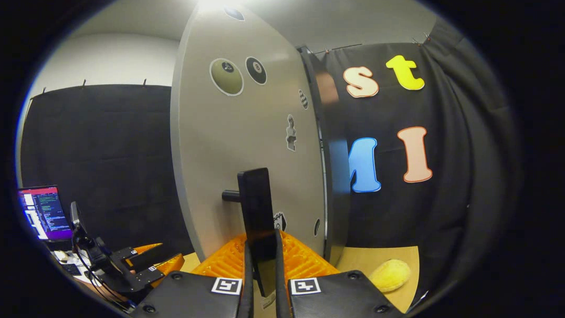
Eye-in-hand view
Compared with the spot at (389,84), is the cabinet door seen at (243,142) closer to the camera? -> Yes
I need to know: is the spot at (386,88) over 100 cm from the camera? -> No
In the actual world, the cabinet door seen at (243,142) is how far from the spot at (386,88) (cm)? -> 86.1
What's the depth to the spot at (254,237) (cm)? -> 9.9
